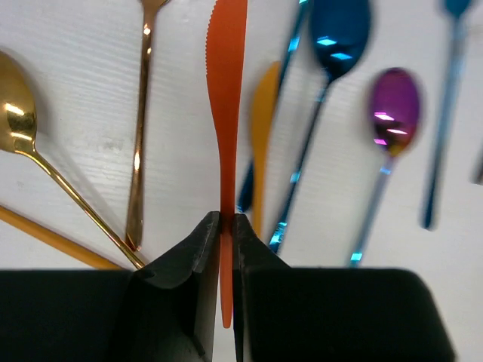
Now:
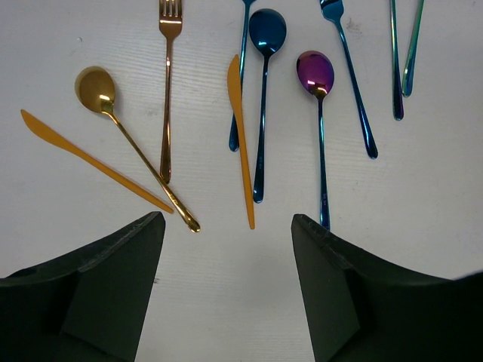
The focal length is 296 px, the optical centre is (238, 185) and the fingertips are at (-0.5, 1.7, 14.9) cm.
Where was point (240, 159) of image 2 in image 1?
[251, 222]
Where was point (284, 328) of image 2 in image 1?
out of view
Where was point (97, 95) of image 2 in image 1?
[2, 106]
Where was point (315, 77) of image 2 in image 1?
[394, 112]
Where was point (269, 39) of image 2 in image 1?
[339, 37]
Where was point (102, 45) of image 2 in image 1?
out of view
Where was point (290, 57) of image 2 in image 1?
[366, 73]
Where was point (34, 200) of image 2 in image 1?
out of view
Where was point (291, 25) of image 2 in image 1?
[385, 15]
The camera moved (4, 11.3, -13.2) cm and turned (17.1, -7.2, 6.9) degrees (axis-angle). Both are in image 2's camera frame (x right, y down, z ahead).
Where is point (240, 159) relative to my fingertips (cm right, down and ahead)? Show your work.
Same point in image 1: (251, 222)
Lens distortion: small
With the camera's turn undone = (251, 222) rotated by (-17.1, 7.2, -6.9) degrees = (302, 315)
Shift in y = 315 - 159 = 156 px
Pixels from centre = 315 - 185 = 130 px
Depth = (focal length * move down - pixels from centre * move ahead) / shift = (296 * 11.3 - 130 * (-13.2)) / 156 = (3344.8 - (-1716)) / 156 = 5060.8 / 156 = 32.4 cm
Right of the camera = (x - centre x) * depth / focal length = (240 - 238) * 32.4 / 296 = 0.2 cm
Down from the camera = (y - centre y) * depth / focal length = (159 - 185) * 32.4 / 296 = -2.8 cm
From the fingertips = (right, down, depth) - fingertips = (0.2, -2.8, 32.4) - (-0.5, 1.7, 14.9) = (0.7, -4.5, 17.5) cm
Would the fingertips close on that exact spot? no
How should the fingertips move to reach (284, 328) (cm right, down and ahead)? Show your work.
Same point in image 1: out of view, so can't triangulate
Depth ~ 34.7 cm
Right of the camera = (x - centre x) * depth / focal length = (284 - 238) * 34.7 / 296 = 5.4 cm
Down from the camera = (y - centre y) * depth / focal length = (328 - 185) * 34.7 / 296 = 16.8 cm
From the fingertips = (right, down, depth) - fingertips = (5.4, 16.8, 34.7) - (-0.5, 1.7, 14.9) = (5.9, 15.1, 19.8) cm
Would the fingertips close on that exact spot? no
